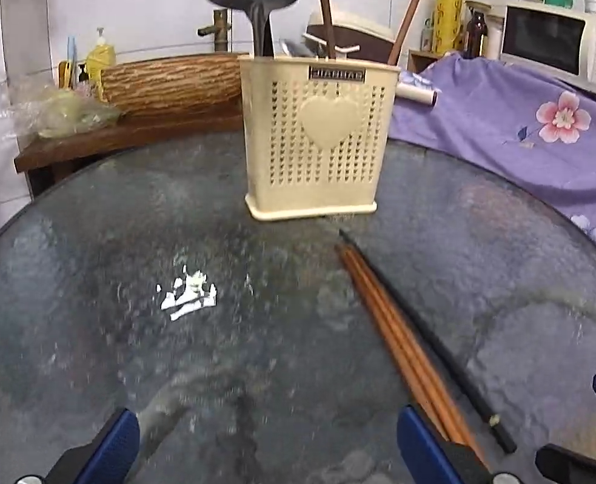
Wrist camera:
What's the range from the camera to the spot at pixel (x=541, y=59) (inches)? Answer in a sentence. In this image, the depth of the spot at pixel (x=541, y=59) is roughly 34.5 inches.
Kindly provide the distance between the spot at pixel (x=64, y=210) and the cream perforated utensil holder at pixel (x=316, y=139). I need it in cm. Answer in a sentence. In the real scene, the spot at pixel (x=64, y=210) and the cream perforated utensil holder at pixel (x=316, y=139) are separated by 30.8 centimeters, point to point.
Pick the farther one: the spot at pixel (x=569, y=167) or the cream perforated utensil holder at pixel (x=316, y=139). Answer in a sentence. Comparing the cream perforated utensil holder at pixel (x=316, y=139) and the spot at pixel (x=569, y=167), the more distant object is the spot at pixel (x=569, y=167).
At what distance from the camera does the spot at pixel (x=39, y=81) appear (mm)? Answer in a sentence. Seen from the camera, the spot at pixel (x=39, y=81) lies at a depth of 807 millimeters.
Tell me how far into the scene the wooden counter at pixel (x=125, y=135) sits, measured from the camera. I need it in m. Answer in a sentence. From where the picture was taken, the wooden counter at pixel (x=125, y=135) is about 0.728 meters away.
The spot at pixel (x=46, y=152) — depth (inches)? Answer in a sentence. In this image, the depth of the spot at pixel (x=46, y=152) is roughly 26.4 inches.
